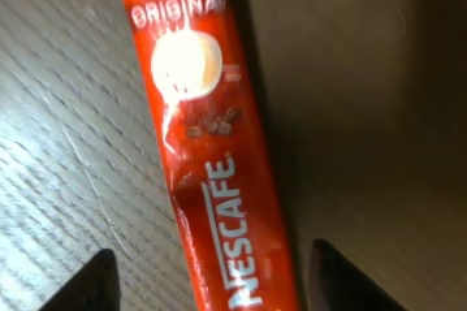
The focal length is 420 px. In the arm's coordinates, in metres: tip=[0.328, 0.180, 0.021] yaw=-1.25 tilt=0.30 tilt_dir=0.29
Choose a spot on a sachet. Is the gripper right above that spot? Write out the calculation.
Sachet: at (202, 155)
Spot straight below the gripper: (203, 259)
Offset right in the image ≈ -0.001 m
Offset up in the image ≈ 0.027 m
Image right, in the arm's axes = (cos(yaw), sin(yaw)) = (cos(-1.25), sin(-1.25)) = (0.315, -0.949)
Image up, in the arm's axes = (-sin(yaw), cos(yaw)) = (0.949, 0.315)
Move = offset right · image right + offset up · image up = -0.001 · (0.315, -0.949) + 0.027 · (0.949, 0.315) = (0.025, 0.009) m
New position = tip + move = (0.328, 0.180) + (0.025, 0.009) = (0.353, 0.189) m
Length of the move = √(0.025² + 0.009²) = 0.027 m
Lined up (within 0.02 m)? 0.027 ≥ 0.02, so no
